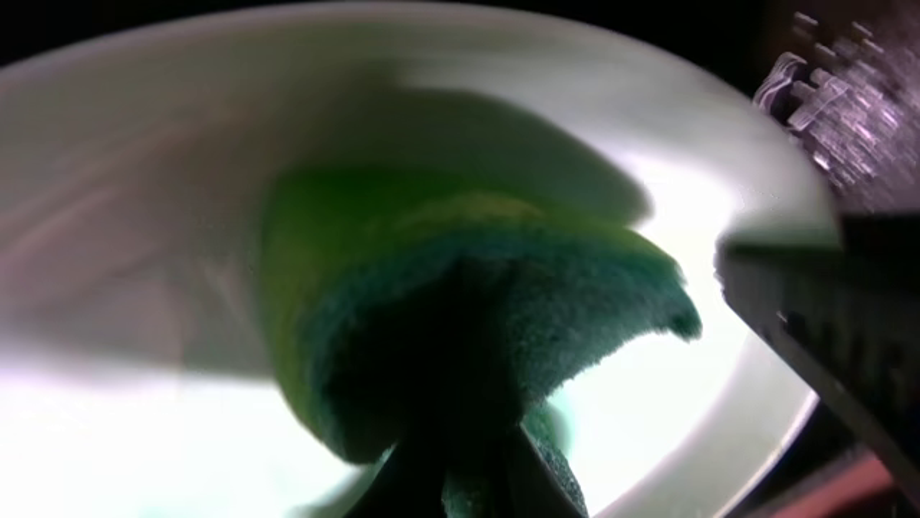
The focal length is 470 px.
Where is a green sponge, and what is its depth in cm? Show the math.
Pixel: (452, 289)
Edges: (459, 472), (491, 183)
Size in pixels = √((491 - 459)² + (472 - 183)²) = 291 px
Actual size ≈ 4.7 cm
Depth = focal length × actual size / size in pixels = 470 × 4.7 / 291 = 7.6 cm
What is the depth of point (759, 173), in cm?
8.8
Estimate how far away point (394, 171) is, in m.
0.076
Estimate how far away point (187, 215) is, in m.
0.072
